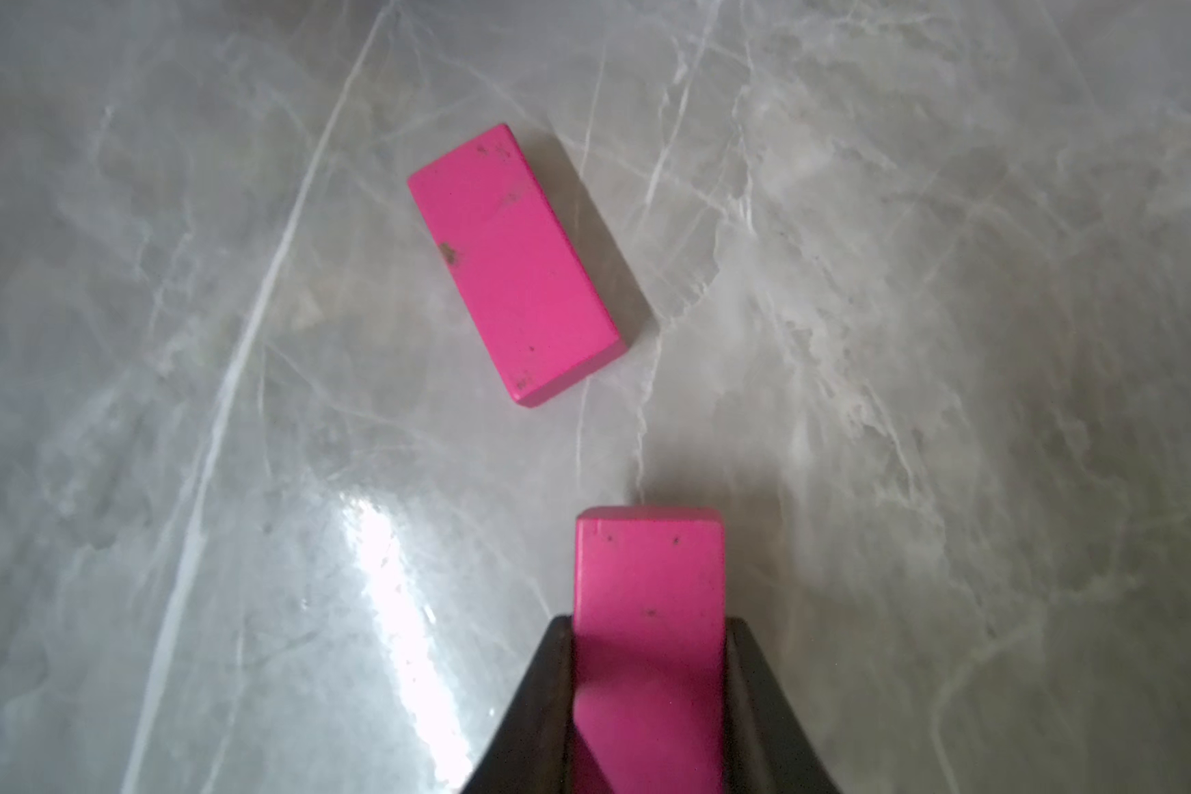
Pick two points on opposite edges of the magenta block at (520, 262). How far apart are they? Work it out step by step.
True span ≈ 2.8 cm
Edges: (460, 295), (566, 238)
Apparent span = √((566 − 460)² + (295 − 238)²) = 120 px
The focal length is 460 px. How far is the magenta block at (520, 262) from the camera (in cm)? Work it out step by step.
Distance from the camera = focal length × true span / apparent span = 460 × 2.8 / 120 = 10.7 cm
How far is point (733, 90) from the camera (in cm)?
12.9
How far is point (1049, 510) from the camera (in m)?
0.111
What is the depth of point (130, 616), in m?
0.116
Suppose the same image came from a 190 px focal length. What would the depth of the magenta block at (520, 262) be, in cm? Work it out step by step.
Distance from the camera = focal length × true span / apparent span = 190 × 2.8 / 120 = 4.4 cm
